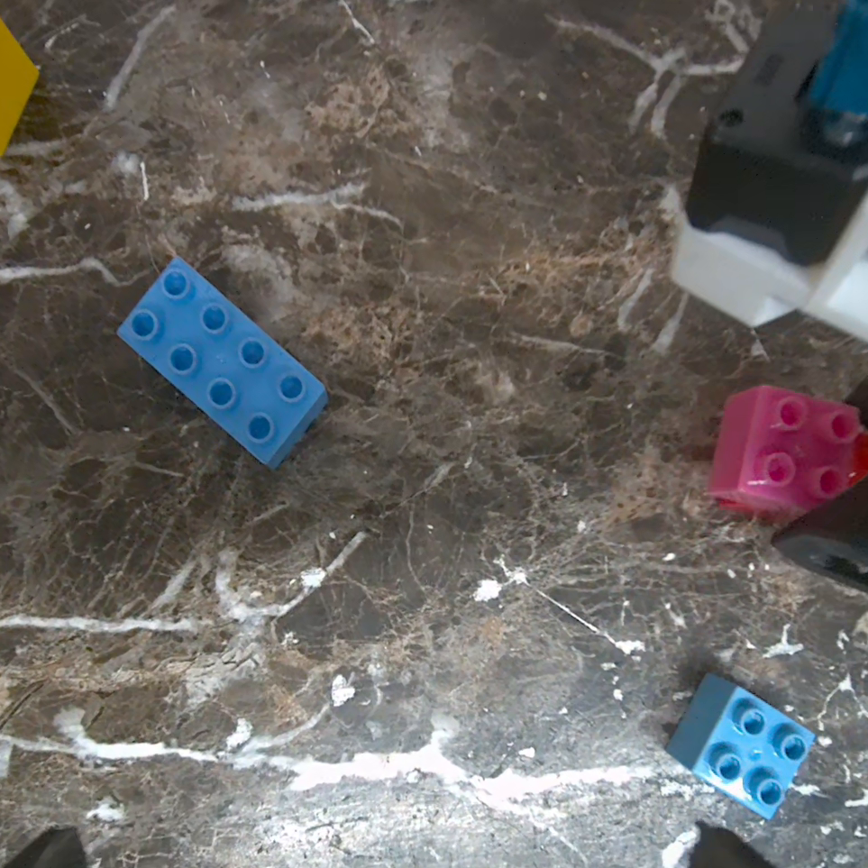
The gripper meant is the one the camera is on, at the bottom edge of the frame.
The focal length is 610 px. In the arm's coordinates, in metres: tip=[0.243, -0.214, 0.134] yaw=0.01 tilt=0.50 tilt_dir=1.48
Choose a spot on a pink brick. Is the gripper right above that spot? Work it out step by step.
Pink brick: at (784, 449)
Where the gripper would land: (365, 686)
Gap right in the image ≈ 0.129 m
Gap up in the image ≈ 0.075 m
Image right, in the arm's axes = (cos(yaw), sin(yaw)) = (cos(0.01), sin(0.01)) = (1.000, 0.010)
Image up, in the arm's axes = (-sin(yaw), cos(yaw)) = (-0.010, 1.000)
Move = gap right × image right + gap up × image up = 0.129 × (1.000, 0.010) + 0.075 × (-0.010, 1.000) = (0.128, 0.076) m
New position = tip + move = (0.243, -0.214) + (0.128, 0.076) = (0.371, -0.138) m
Distance to move = √(0.128² + 0.076²) = 0.149 m
Lined up (within 0.02 m)? 0.149 ≥ 0.02, so no
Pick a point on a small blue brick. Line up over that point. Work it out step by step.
Small blue brick: at (189, 333)
Where the gripper would land: (365, 686)
Gap right in the image ≈ -0.057 m
Gap up in the image ≈ 0.114 m
Image right, in the arm's axes = (cos(yaw), sin(yaw)) = (cos(0.01), sin(0.01)) = (1.000, 0.010)
Image up, in the arm's axes = (-sin(yaw), cos(yaw)) = (-0.010, 1.000)
Move = gap right × image right + gap up × image up = -0.057 × (1.000, 0.010) + 0.114 × (-0.010, 1.000) = (-0.058, 0.113) m
New position = tip + move = (0.243, -0.214) + (-0.058, 0.113) = (0.185, -0.101) m
Distance to move = √((-0.058)² + 0.113²) = 0.127 m
Lined up to begin with (within 0.02 m)? 0.127 ≥ 0.02, so no
